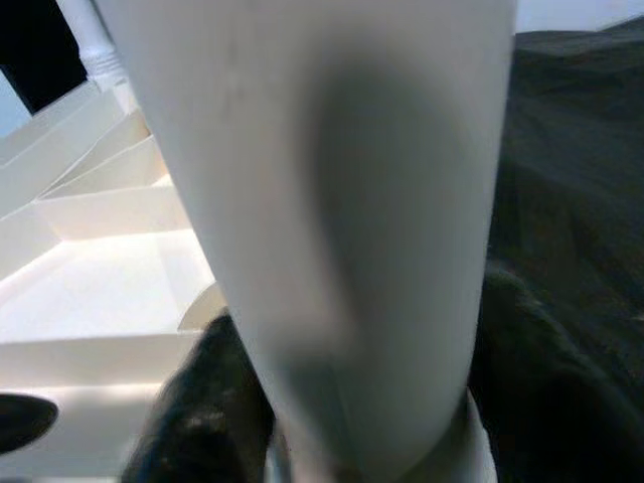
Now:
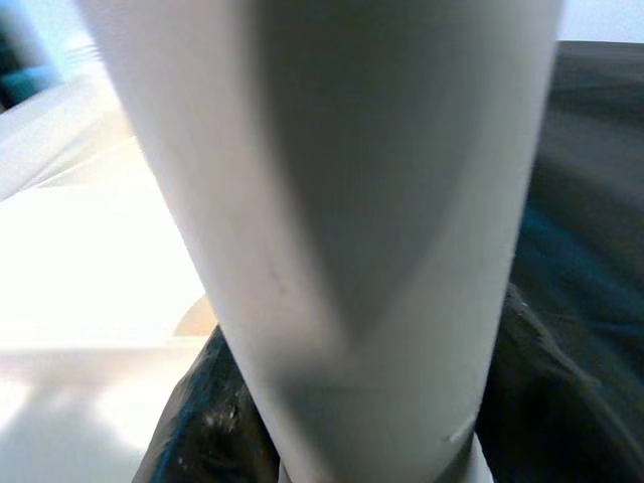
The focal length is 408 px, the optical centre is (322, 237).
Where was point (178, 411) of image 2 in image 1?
on the gripper
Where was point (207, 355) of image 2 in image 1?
on the gripper
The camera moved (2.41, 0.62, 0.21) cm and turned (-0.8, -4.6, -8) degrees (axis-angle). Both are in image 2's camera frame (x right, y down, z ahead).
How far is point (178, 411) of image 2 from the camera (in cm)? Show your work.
Same point in image 1: it moves with the camera, so can't triangulate
Estimated depth ~ 5.9 cm
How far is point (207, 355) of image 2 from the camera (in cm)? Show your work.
Same point in image 1: it moves with the camera, so can't triangulate
Estimated depth ~ 6.7 cm
